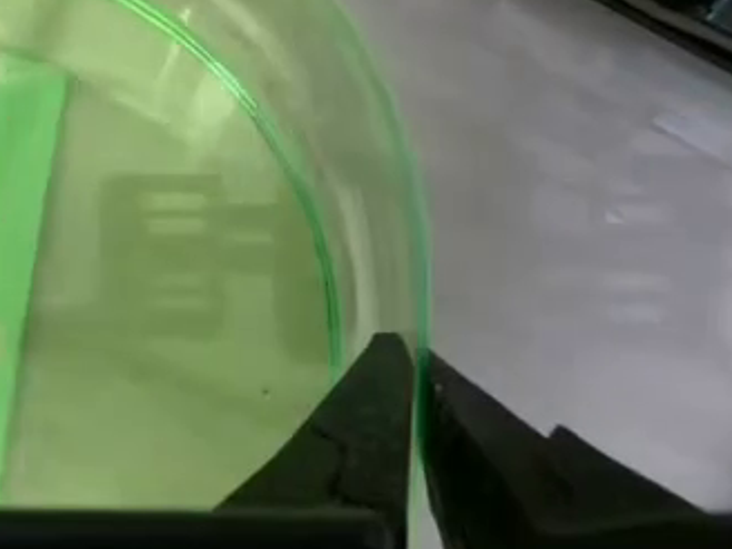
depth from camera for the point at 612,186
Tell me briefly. 11.0 cm, roughly.
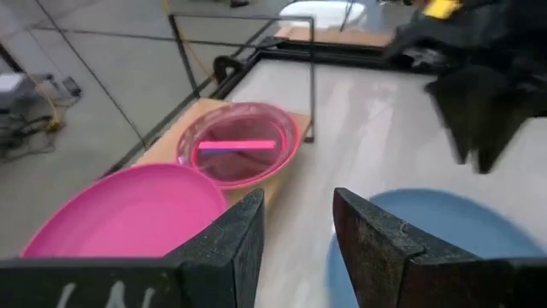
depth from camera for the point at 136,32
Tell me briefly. 317.5 cm, roughly.
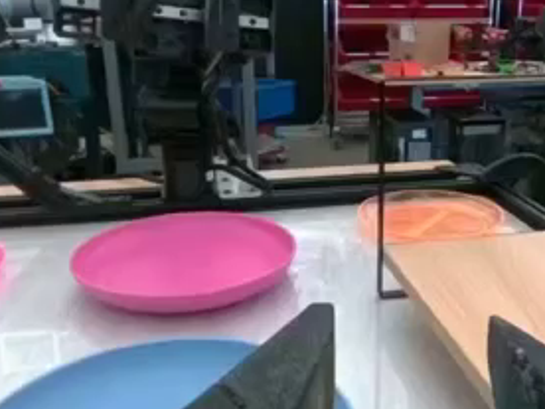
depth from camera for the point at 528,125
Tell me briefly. 331.2 cm, roughly.
